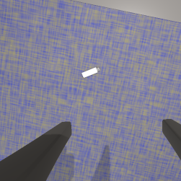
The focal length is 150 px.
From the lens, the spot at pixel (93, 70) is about 38.0 centimeters away.
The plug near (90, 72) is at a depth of 38.2 centimeters.
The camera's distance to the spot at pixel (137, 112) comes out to 38.4 centimeters.
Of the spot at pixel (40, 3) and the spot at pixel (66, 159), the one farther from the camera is the spot at pixel (66, 159).
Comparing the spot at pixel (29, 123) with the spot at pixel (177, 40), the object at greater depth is the spot at pixel (29, 123).
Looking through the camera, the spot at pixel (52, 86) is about 41.4 centimeters away.
